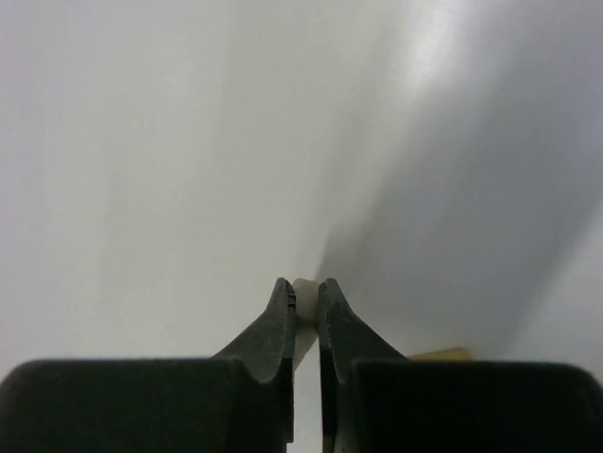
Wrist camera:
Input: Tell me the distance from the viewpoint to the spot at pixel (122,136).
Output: Estimated at 201 millimeters.
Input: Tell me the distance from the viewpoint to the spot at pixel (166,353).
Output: Estimated at 262 millimeters.
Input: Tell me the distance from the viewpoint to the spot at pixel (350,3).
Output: Estimated at 138 millimeters.
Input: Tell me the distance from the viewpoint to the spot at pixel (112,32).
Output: Estimated at 179 millimeters.
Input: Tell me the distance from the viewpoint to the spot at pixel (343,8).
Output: Estimated at 139 millimeters.
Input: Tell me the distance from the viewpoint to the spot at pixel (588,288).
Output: Estimated at 146 millimeters.
